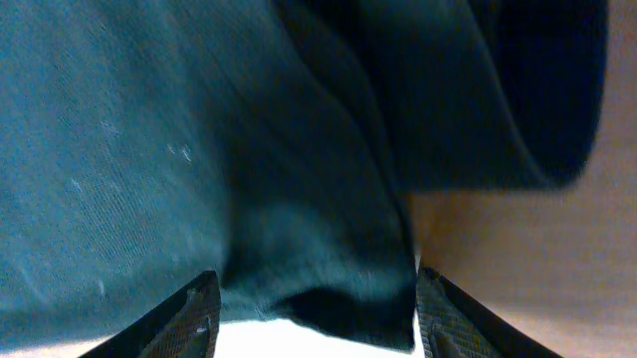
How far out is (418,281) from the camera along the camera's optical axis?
3.68 inches

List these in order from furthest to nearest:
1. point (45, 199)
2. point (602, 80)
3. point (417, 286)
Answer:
point (45, 199) > point (417, 286) > point (602, 80)

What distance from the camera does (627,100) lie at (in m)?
0.073

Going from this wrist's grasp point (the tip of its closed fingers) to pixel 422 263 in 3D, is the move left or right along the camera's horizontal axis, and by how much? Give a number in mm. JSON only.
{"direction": "right", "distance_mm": 32}

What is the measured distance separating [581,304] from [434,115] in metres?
0.067

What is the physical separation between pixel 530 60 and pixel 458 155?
0.087 feet

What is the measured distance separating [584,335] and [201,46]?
134 millimetres

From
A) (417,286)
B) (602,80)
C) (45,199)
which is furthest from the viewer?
(45,199)

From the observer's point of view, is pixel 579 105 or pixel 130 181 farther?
pixel 130 181

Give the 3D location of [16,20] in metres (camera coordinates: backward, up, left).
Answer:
(-0.093, 0.046, 0.087)

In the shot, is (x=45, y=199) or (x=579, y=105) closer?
(x=579, y=105)

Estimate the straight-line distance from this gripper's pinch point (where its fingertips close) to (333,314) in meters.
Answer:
0.016

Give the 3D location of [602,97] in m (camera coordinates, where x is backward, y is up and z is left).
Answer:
(-0.073, 0.018, -0.066)

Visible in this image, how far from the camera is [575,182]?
0.262ft

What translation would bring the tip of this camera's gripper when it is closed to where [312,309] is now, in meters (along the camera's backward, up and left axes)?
(-0.011, -0.009, 0.001)

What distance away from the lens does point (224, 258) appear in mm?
109

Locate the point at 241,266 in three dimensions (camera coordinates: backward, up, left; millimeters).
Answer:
(-108, -30, 25)

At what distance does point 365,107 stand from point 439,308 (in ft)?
0.175

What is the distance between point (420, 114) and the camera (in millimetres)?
82

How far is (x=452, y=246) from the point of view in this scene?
0.091 m

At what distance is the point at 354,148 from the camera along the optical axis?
0.089m

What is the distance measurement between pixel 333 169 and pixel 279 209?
21 mm

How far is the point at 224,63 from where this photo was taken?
88 mm

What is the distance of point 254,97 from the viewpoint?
0.295ft

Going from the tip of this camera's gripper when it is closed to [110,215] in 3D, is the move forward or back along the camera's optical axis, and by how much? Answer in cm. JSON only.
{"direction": "forward", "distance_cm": 1.8}

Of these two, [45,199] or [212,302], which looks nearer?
[212,302]

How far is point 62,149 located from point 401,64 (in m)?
0.112
